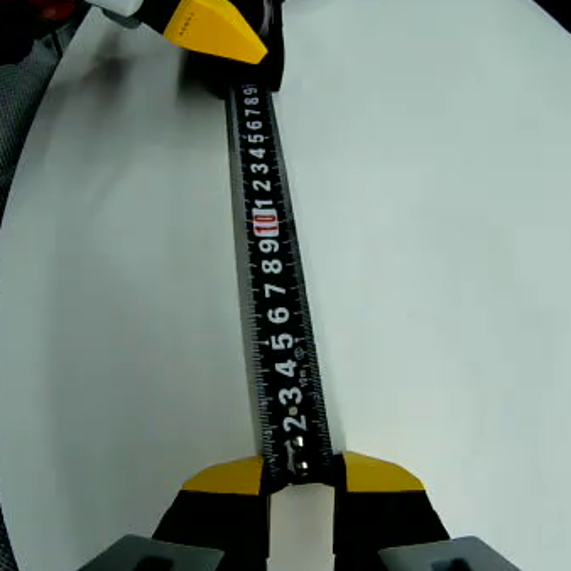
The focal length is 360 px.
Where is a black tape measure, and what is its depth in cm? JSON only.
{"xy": [282, 355], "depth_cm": 12.2}
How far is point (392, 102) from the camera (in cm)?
18.0
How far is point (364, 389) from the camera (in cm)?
13.2
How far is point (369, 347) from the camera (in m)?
0.137
